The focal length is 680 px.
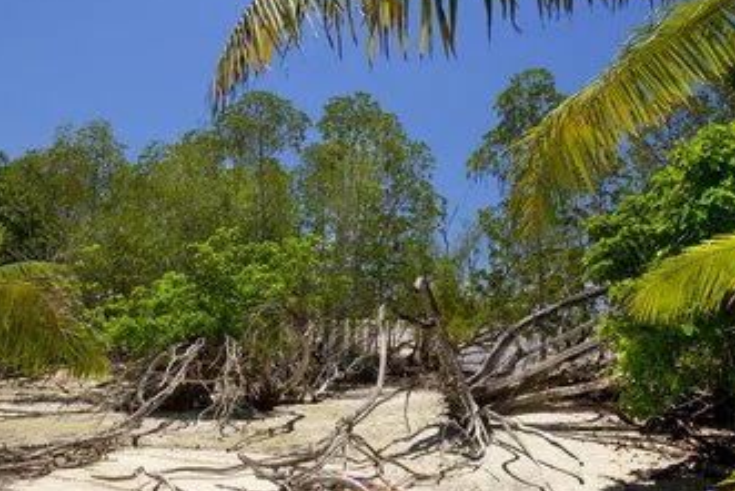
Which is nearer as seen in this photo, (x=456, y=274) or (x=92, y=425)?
(x=92, y=425)

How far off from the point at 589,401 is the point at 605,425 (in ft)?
1.48

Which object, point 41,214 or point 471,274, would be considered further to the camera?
point 41,214

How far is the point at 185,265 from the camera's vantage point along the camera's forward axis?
17.8 metres

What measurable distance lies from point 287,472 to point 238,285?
21.9 feet

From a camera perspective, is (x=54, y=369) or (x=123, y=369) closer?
(x=54, y=369)

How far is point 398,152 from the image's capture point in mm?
19381

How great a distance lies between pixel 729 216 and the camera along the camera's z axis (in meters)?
5.56

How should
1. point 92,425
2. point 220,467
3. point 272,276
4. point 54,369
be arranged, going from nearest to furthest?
point 220,467, point 54,369, point 92,425, point 272,276

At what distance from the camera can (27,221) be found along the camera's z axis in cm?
2241

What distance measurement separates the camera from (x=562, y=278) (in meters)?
15.4

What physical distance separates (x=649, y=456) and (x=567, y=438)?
0.95 metres

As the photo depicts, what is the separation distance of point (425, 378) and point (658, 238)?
5.35 metres

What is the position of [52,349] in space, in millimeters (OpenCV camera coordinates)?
(-3715, 1222, 7561)

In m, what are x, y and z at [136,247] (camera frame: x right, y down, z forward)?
(-6.35, 0.06, 18.06)

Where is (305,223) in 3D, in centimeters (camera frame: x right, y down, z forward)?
(-182, -60, 1936)

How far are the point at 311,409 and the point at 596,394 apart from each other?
221 inches

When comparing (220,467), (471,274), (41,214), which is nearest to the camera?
(220,467)

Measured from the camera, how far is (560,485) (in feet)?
23.1

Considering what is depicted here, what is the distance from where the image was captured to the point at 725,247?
13.1ft

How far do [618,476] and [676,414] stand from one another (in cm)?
115

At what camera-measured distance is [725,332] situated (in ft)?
18.4

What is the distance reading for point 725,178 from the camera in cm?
585
